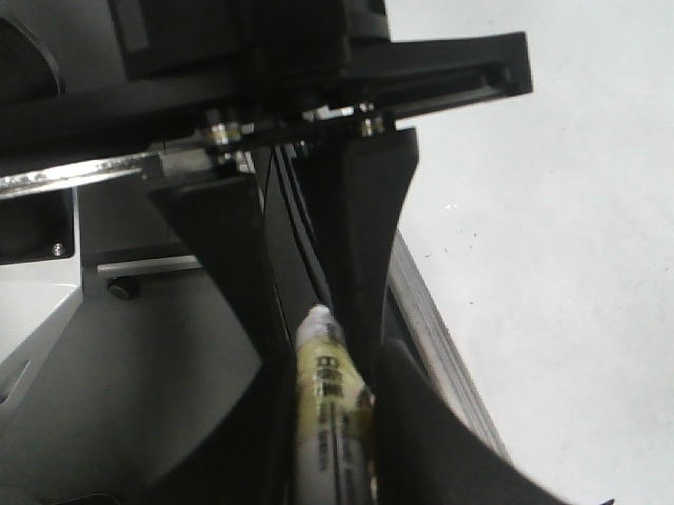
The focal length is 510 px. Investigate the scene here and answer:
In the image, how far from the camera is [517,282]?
0.290 m

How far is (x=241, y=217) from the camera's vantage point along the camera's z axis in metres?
0.136

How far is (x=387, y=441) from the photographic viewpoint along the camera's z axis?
77mm

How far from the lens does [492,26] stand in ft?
1.192

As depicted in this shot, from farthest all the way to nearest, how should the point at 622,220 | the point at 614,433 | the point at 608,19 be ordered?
the point at 608,19
the point at 622,220
the point at 614,433

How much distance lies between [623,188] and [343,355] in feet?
0.761

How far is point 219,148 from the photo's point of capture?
12.5cm

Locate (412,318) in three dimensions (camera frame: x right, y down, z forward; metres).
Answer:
(0.043, 0.047, 0.313)

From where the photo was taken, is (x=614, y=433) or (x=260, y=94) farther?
(x=614, y=433)

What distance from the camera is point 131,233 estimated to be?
47.24 inches

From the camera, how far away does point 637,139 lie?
0.927 feet

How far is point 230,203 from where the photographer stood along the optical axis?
13.4cm

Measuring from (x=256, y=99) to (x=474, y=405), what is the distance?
21.9cm

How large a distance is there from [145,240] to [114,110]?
1.172m

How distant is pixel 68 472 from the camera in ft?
3.414

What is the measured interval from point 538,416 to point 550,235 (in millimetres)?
97

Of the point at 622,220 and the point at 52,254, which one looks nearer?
the point at 622,220

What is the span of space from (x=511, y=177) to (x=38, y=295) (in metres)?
0.342

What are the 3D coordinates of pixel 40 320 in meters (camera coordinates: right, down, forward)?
(-0.218, 0.057, 0.377)

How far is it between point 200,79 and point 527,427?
0.233m

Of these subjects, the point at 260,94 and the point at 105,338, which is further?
the point at 105,338

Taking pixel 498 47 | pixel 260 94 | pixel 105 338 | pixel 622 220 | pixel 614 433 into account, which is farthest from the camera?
pixel 105 338

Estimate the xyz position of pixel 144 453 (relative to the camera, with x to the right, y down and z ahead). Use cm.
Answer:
(-40.2, 43.6, 106.6)
